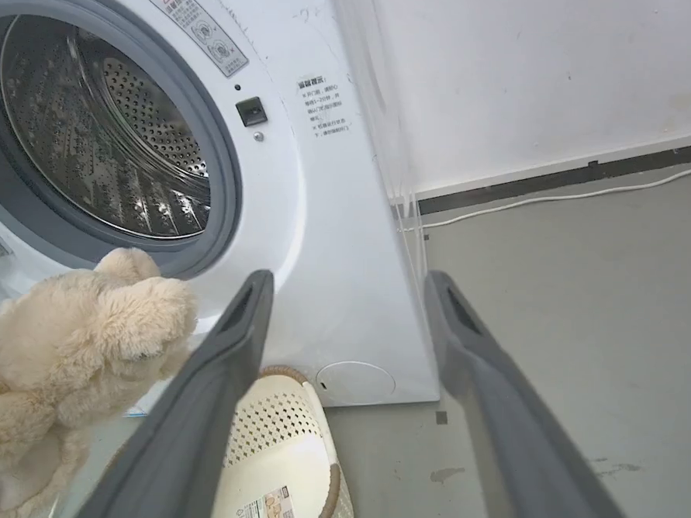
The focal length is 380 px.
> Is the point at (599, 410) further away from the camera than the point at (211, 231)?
Yes
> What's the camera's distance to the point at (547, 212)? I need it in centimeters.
85.7
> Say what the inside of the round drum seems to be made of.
Shiny metal, likely steel
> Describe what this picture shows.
A gripper's two dark fingers reach toward a white front-loading washing machine with its drum visible, with a fluffy beige plush toy and a cream basket nearby on a grey floor.
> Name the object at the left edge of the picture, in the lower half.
A fluffy beige plush toy
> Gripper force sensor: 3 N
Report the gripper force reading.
3 N
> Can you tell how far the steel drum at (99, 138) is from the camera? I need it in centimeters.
47.6
